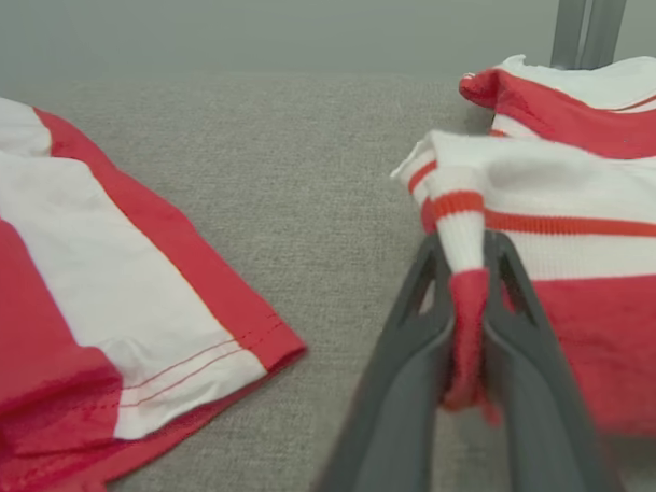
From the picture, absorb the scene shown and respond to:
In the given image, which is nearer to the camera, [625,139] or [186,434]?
[186,434]

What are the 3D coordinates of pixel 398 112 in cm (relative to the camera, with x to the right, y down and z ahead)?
(4.0, -7.8, 30.4)

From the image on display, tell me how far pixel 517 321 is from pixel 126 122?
0.303 meters

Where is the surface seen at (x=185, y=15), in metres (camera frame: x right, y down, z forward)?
(-0.168, -0.280, 0.675)

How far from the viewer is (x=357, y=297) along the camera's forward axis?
0.661 feet

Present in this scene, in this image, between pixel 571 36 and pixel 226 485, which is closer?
pixel 226 485

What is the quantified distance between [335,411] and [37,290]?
4.40 inches

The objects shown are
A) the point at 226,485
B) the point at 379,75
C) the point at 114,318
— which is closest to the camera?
the point at 226,485

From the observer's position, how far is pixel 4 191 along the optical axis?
243mm

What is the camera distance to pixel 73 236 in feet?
0.751

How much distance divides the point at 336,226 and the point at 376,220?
1.7 centimetres

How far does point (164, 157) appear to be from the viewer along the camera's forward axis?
29.3 cm

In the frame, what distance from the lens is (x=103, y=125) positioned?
0.334 metres

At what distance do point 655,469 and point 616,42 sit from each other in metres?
0.599

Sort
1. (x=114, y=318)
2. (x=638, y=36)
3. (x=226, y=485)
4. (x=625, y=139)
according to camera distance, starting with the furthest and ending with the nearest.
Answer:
(x=638, y=36) → (x=625, y=139) → (x=114, y=318) → (x=226, y=485)

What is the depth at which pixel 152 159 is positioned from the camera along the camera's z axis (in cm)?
29.3

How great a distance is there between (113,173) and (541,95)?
8.21 inches

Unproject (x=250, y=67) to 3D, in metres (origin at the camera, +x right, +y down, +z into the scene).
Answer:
(-0.096, -0.230, 0.703)

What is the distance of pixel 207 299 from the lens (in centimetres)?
20.1

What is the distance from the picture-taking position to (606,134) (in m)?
0.248

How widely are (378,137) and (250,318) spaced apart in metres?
0.134

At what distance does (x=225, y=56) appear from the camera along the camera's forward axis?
703 millimetres
